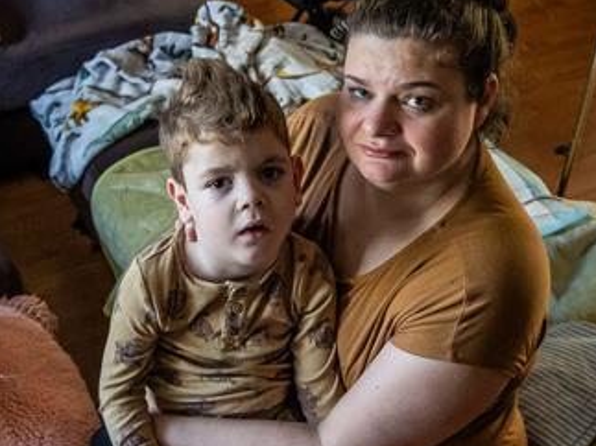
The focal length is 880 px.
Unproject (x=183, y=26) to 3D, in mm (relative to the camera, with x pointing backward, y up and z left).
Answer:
(-2574, 581, 339)

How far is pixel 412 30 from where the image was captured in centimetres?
99

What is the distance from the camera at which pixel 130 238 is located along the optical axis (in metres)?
1.79

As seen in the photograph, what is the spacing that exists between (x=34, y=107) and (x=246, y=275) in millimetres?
1549

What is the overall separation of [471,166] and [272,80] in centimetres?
117

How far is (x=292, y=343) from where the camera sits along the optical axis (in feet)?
3.65

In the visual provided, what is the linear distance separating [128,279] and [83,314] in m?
1.18

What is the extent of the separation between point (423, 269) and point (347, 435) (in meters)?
0.21

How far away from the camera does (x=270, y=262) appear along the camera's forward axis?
3.41ft

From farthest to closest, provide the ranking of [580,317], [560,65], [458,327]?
[560,65] → [580,317] → [458,327]

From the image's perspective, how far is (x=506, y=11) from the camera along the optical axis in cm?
110

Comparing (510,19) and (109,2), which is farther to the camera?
(109,2)

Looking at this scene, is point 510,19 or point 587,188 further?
point 587,188

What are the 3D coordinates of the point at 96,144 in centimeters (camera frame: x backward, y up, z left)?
(-207, 19, 48)

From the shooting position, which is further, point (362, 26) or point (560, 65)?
point (560, 65)

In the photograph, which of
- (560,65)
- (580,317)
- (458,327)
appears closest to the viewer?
(458,327)

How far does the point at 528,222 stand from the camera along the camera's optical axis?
3.42 ft

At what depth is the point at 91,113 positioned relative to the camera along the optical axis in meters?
2.16

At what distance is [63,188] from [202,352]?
1.22 m

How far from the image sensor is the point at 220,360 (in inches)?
43.2

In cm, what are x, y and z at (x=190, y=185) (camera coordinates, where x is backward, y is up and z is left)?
(-102, 4, 12)

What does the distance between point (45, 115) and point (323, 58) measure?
2.53 ft

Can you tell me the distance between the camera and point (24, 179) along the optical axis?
2.68 meters
